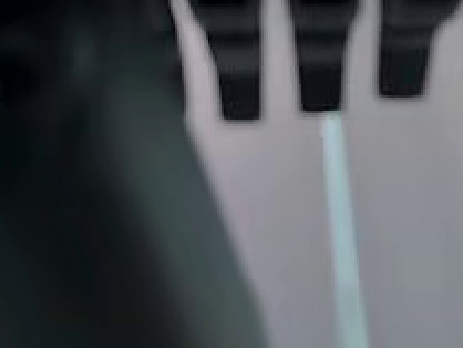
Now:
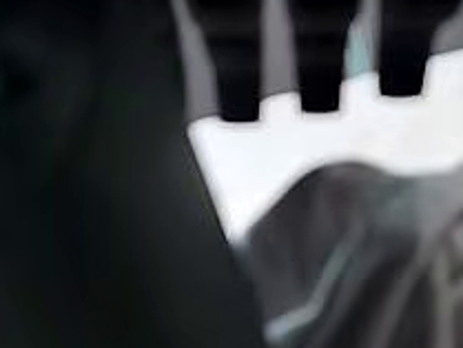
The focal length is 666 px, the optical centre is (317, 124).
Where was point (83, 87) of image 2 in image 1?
on the gripper
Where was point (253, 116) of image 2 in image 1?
on the gripper
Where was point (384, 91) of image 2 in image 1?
on the gripper
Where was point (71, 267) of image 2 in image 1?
on the gripper
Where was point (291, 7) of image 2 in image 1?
on the gripper
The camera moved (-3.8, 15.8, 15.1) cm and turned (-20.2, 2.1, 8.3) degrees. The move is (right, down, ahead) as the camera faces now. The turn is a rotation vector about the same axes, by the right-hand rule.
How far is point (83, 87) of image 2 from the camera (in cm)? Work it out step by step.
Match in image 1: it moves with the camera, so can't triangulate
Estimated depth: about 6.8 cm
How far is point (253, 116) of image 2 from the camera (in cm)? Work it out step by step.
Match in image 1: it moves with the camera, so can't triangulate
Estimated depth: about 12.6 cm
